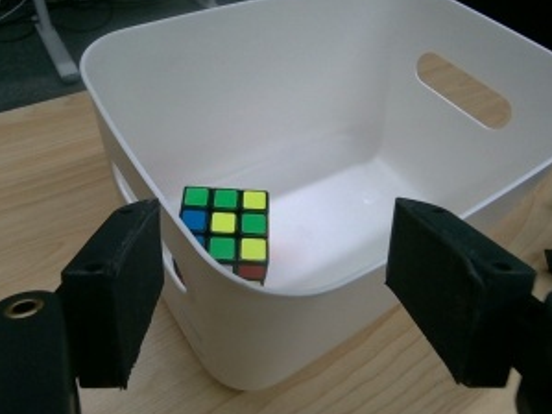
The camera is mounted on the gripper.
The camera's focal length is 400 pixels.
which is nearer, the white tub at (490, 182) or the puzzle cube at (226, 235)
puzzle cube
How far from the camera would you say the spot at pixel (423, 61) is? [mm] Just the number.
539
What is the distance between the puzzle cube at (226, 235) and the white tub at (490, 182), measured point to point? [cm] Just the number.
20.7
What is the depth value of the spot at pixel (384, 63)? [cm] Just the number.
34.9
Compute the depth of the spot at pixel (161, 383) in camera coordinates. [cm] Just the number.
24.1
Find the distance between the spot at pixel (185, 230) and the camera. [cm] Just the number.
13.6
